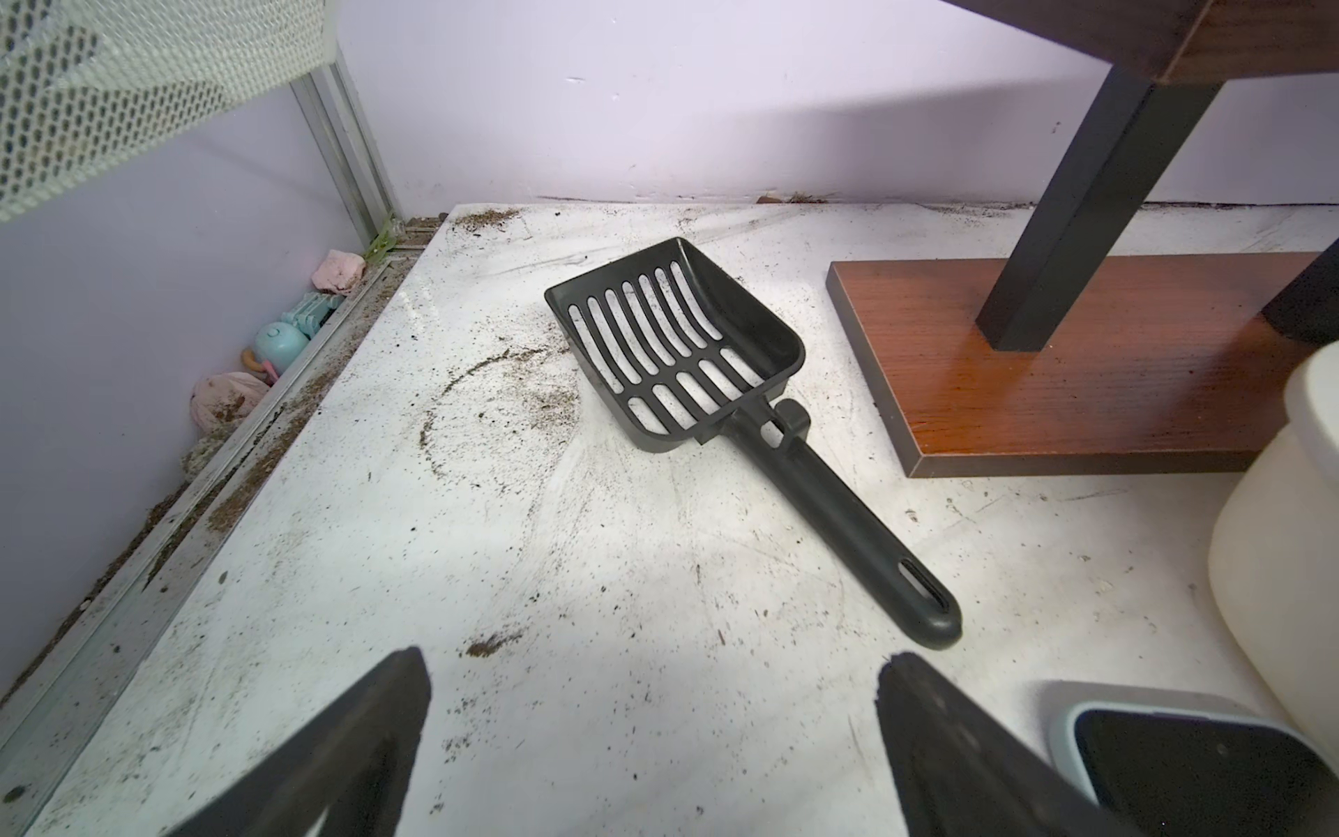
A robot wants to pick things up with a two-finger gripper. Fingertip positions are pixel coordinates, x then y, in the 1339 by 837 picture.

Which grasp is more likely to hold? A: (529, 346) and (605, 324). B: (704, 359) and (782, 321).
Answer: B

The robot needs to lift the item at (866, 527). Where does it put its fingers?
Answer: [[731, 389], [807, 338]]

